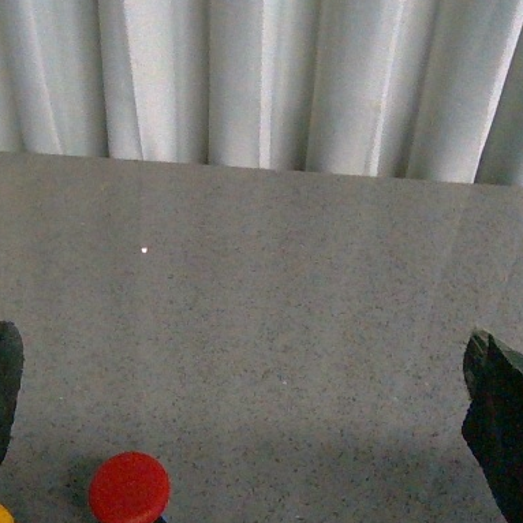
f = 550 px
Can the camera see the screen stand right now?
nope
Do I correct left or right to get aligned with the red mushroom-head button at 131,492?
left
